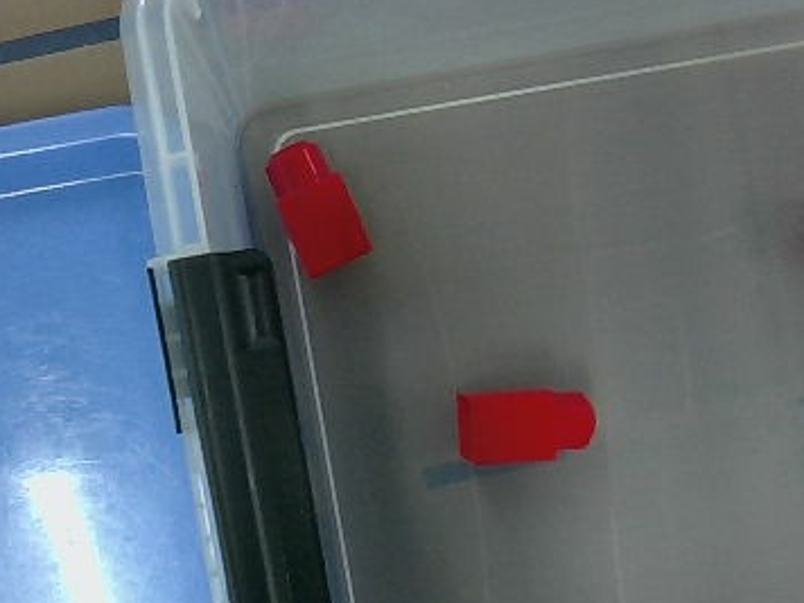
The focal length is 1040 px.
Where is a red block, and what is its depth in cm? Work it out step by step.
Position in the image: (321, 220)
Endpoints: (285, 147), (343, 264)
Apparent size = √((343 − 285)² + (264 − 147)²) = 131 px
Actual size ≈ 5.8 cm
Depth = focal length × actual size / apparent size = 1040 × 5.8 / 131 = 46.0 cm
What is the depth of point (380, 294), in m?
0.49
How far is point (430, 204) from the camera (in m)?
0.49
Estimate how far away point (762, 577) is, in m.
0.50
